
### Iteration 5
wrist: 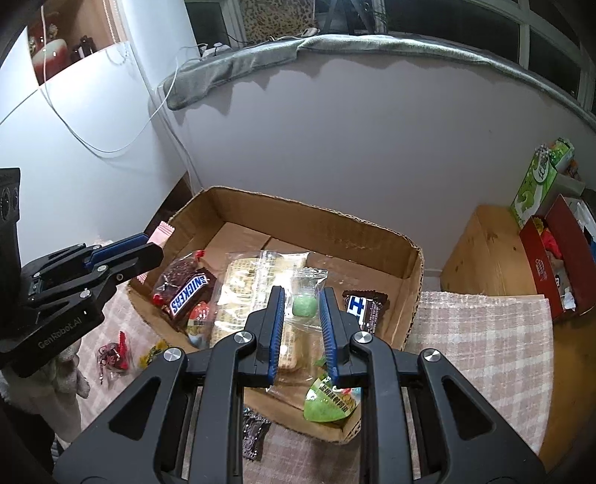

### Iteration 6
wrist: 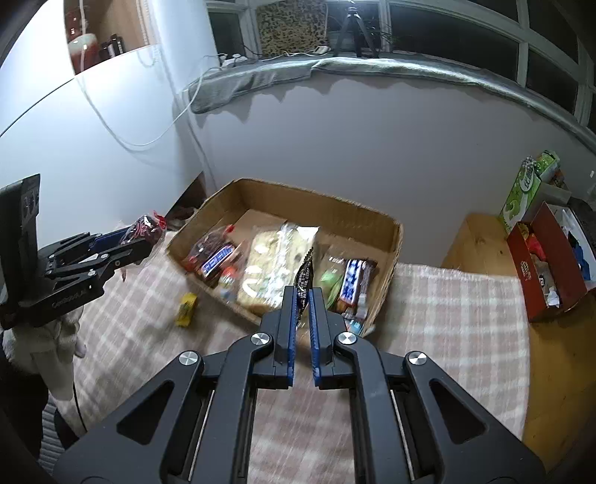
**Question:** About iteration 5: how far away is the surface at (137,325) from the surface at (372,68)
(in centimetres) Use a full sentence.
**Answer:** The surface at (372,68) and the surface at (137,325) are 61.0 centimeters apart.

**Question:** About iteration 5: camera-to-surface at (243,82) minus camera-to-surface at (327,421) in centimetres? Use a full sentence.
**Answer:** Compared with the surface at (327,421), the surface at (243,82) is farther from the lens by 32.4 centimeters.

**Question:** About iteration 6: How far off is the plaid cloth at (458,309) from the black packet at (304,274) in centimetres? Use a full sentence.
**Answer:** The black packet at (304,274) and the plaid cloth at (458,309) are 21.0 centimeters apart.

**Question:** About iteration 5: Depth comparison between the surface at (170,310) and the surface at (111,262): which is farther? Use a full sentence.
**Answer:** Of the surface at (170,310) and the surface at (111,262), the one farther from the camera is the surface at (170,310).

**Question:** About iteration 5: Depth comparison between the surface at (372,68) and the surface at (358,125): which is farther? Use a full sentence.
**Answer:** Of the surface at (372,68) and the surface at (358,125), the one with the larger depth is the surface at (358,125).

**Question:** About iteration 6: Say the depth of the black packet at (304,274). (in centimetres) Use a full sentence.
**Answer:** The black packet at (304,274) is at a depth of 15.2 centimeters.

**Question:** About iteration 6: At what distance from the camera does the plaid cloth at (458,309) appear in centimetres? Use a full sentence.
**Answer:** The z-distance from the camera to the plaid cloth at (458,309) is 21.8 centimeters.

